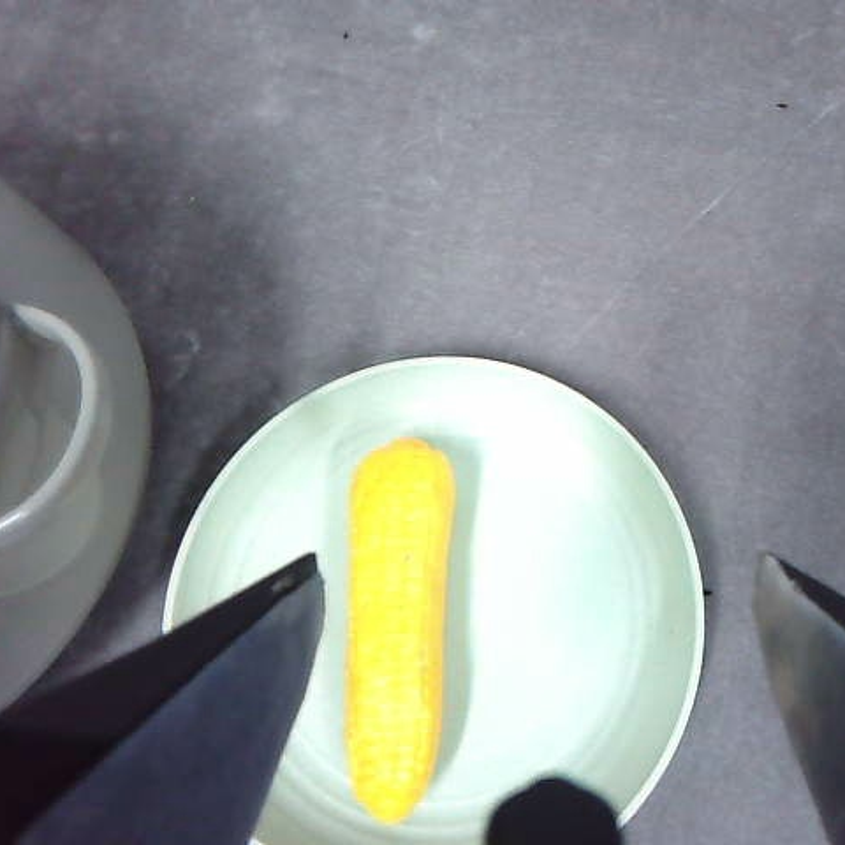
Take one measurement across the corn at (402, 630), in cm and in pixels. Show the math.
True size: about 3.5 cm
Edge pixels: (347, 628), (443, 633)
Size in the image = sqrt((443 - 347)^2 + (633 - 628)^2) = 96 px
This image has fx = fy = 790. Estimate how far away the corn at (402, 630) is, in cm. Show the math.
Depth = focal length * true size / size in the image = 790 * 3.5 / 96 = 28.8 cm
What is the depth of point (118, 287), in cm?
36.5
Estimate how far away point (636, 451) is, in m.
0.314
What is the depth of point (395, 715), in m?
0.274
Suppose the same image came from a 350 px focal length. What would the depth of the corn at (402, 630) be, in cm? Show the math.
Depth = focal length * true size / size in the image = 350 * 3.5 / 96 = 12.8 cm
